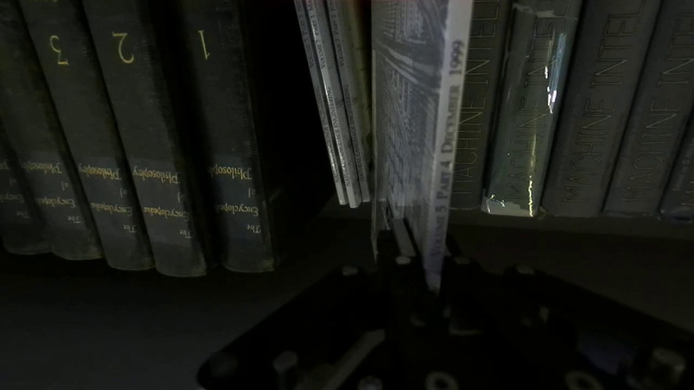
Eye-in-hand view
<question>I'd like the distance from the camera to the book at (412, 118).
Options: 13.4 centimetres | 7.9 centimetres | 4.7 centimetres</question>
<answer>13.4 centimetres</answer>
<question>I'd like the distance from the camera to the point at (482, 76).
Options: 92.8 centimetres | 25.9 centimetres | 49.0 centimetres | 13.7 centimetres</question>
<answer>25.9 centimetres</answer>
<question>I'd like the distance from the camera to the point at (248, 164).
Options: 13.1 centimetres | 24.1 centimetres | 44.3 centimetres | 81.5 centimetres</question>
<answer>24.1 centimetres</answer>
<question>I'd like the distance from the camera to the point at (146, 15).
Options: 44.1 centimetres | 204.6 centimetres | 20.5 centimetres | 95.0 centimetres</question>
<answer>20.5 centimetres</answer>
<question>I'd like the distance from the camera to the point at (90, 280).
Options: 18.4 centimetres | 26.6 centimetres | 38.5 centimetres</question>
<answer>38.5 centimetres</answer>
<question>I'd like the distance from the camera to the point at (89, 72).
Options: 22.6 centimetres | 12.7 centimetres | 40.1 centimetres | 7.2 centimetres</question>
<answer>22.6 centimetres</answer>
